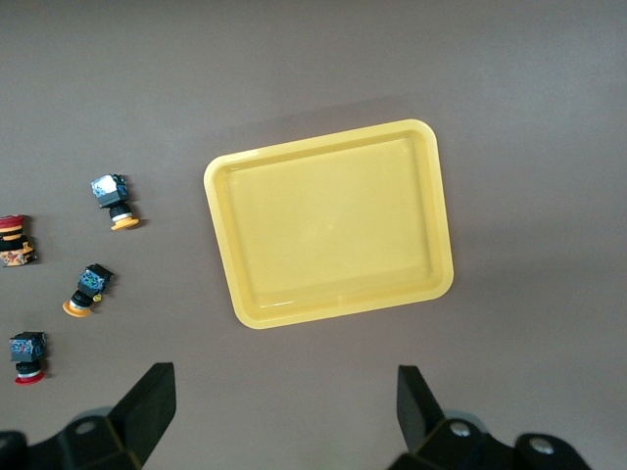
### If you measured from the camera, how much farther would the spot at (139,70) be than the spot at (91,424)? In inches, please.
17.1 in.

### What distance separates the spot at (525,206) from the spot at (547,312)? In inches, please.
7.0 in.

### camera to the spot at (547,312) distance pls
In inches, please.
23.5 in.

### Depth estimate for the spot at (525,206), please. In inches, please.
22.4 in.

